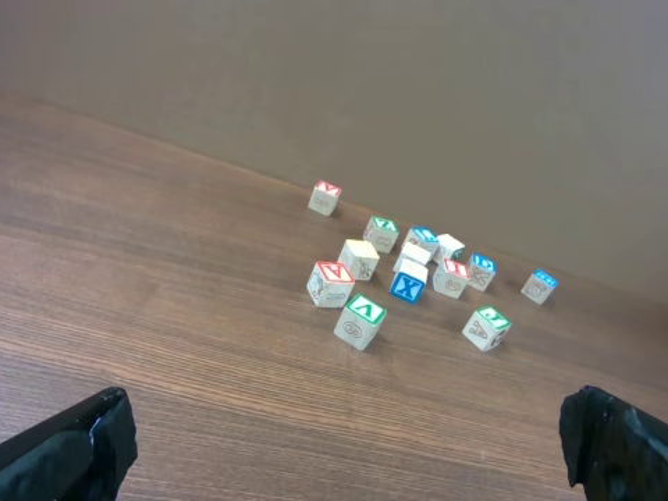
> How much distance separates the camera from the spot at (628, 366)?
Looking through the camera, the spot at (628, 366) is about 50.6 centimetres away.
> The spot at (209, 448) is how far from the spot at (284, 28)?
Going straight from the spot at (284, 28) to the spot at (209, 448) covers 45.2 centimetres.
> What is the direct line distance between the spot at (377, 358) and the spot at (84, 95)?
As the crow flies, the spot at (377, 358) to the spot at (84, 95) is 48.8 centimetres.
